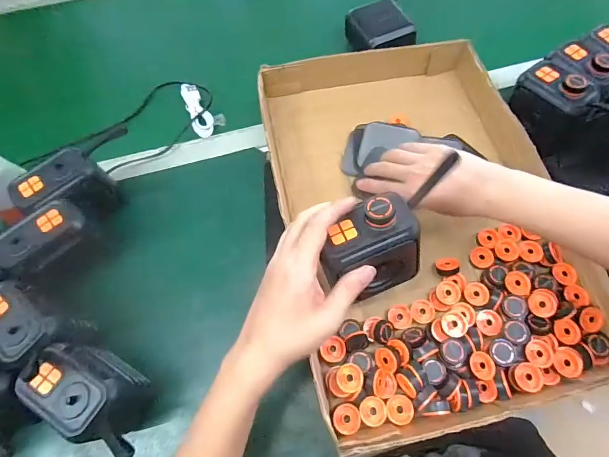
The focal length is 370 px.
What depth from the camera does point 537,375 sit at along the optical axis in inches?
13.74

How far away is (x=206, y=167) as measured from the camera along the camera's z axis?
51.9cm

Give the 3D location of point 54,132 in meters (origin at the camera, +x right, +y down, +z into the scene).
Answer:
(-0.600, -0.233, 0.912)

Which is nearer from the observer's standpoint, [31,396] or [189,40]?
[31,396]

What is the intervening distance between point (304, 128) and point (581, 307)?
0.392 metres

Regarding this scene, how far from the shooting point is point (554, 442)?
49.1 cm

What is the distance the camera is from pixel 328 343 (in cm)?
38.4

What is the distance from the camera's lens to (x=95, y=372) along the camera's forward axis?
34.2 cm

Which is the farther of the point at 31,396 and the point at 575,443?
the point at 575,443

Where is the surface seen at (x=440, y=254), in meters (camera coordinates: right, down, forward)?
(0.165, 0.032, 0.436)

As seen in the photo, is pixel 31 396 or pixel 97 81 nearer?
pixel 31 396

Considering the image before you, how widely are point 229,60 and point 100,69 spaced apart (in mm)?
292

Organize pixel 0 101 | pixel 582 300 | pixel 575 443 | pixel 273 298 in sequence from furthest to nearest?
1. pixel 0 101
2. pixel 575 443
3. pixel 582 300
4. pixel 273 298

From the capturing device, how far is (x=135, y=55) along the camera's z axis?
33.73 inches

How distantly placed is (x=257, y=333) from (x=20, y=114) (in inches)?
36.60

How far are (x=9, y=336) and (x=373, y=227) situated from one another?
345 millimetres

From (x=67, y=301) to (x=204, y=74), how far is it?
669 millimetres

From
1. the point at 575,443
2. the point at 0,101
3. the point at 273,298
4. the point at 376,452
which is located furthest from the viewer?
the point at 0,101

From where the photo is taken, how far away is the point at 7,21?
0.764 metres

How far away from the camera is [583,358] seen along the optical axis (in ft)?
1.187

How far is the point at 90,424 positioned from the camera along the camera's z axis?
0.316m

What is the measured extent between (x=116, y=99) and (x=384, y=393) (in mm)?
880

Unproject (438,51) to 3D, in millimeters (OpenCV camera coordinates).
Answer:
(193, -255, 508)
